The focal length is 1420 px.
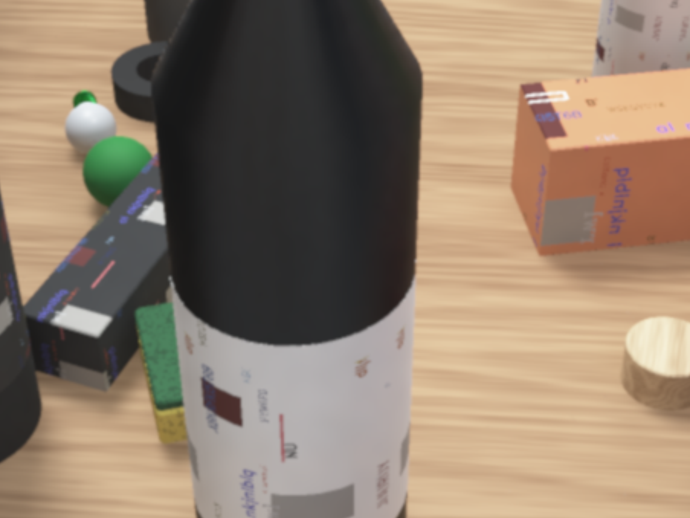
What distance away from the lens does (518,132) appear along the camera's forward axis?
0.770 metres

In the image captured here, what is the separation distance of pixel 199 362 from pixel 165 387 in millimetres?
144

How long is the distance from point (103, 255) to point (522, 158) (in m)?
0.231

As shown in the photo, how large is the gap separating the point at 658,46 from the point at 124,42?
0.345m

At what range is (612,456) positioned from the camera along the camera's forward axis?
25.42 inches

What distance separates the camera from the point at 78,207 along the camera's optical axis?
2.586 feet

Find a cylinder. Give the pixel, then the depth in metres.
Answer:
(666, 364), 0.658 metres

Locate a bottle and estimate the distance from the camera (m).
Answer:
[292,259], 0.452 m

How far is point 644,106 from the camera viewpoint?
73.9 cm

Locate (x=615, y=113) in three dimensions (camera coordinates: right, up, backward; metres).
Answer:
(0.140, 0.075, -0.733)

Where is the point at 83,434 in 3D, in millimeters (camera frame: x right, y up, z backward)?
(-120, -81, -657)

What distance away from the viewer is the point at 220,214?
1.466 ft

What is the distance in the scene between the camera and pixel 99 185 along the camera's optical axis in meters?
0.763

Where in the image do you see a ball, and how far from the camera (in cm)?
(113, 167), 75.9 cm

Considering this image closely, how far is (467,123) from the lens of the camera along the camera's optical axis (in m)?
0.851

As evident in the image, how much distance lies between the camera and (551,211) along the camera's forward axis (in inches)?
28.94
